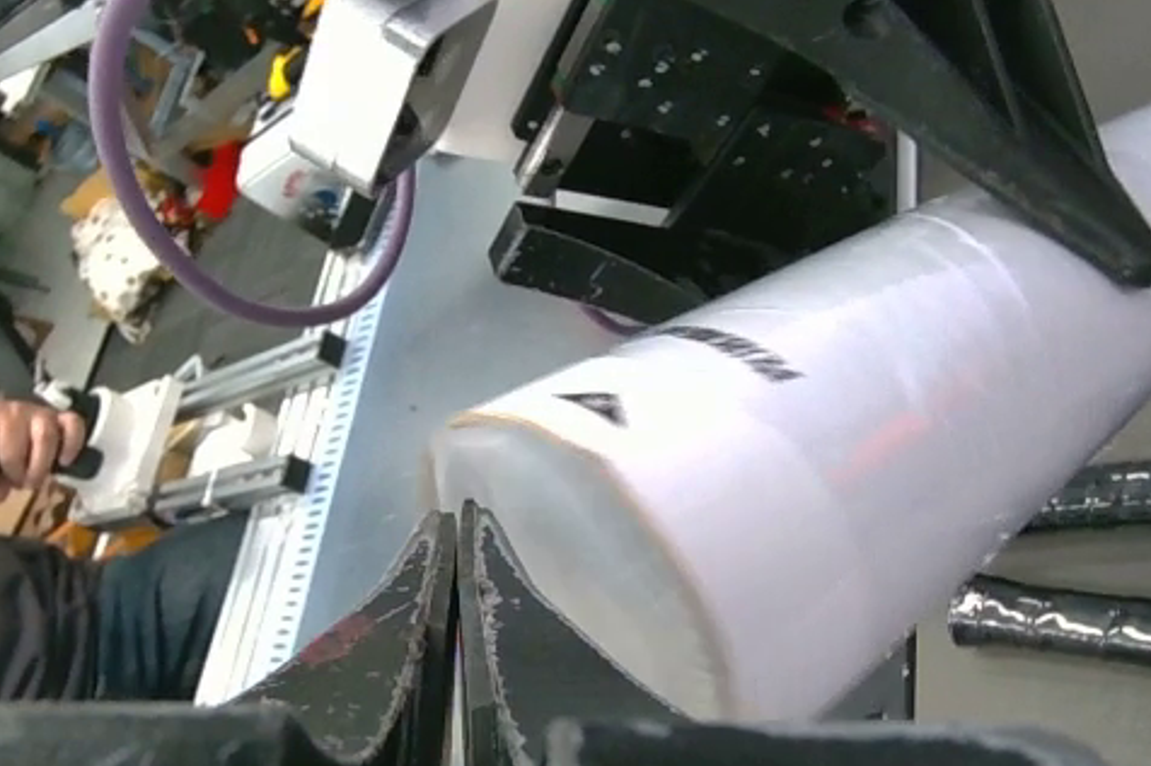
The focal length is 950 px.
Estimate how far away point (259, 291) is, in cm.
304.6
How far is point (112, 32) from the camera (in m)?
0.214
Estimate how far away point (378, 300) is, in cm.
85.1
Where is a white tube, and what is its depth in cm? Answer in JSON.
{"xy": [791, 494], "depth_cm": 13.0}
